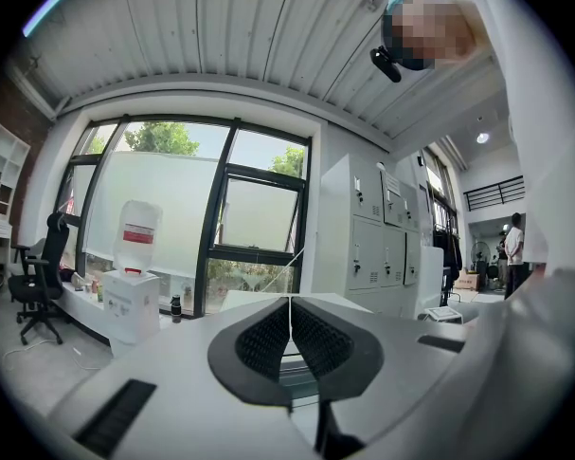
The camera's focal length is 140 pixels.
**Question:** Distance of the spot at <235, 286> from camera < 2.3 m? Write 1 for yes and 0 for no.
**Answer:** 1

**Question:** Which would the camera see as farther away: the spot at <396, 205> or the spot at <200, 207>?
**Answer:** the spot at <200, 207>

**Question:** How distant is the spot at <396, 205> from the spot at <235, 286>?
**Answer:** roughly 1.64 m

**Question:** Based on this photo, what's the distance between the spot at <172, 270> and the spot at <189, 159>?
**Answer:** roughly 1.18 m

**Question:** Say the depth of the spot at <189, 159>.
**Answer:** roughly 1.31 m

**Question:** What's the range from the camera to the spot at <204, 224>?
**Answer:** roughly 1.20 m

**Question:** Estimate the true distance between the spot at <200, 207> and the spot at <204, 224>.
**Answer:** roughly 0.22 m

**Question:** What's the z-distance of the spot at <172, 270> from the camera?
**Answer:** roughly 1.15 m

